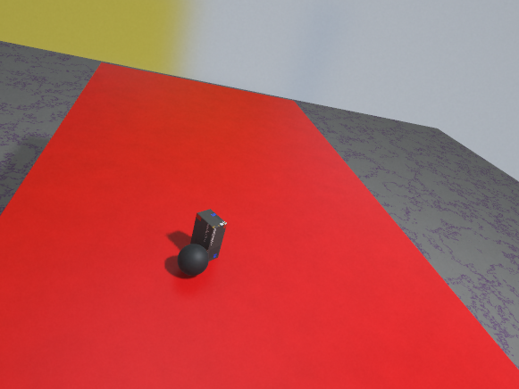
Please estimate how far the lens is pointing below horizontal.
roughly 30°
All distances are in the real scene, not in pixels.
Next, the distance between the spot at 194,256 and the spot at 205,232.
roughly 58 mm
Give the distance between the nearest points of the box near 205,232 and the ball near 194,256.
roughly 7 mm
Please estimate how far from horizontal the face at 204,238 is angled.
roughly 90°
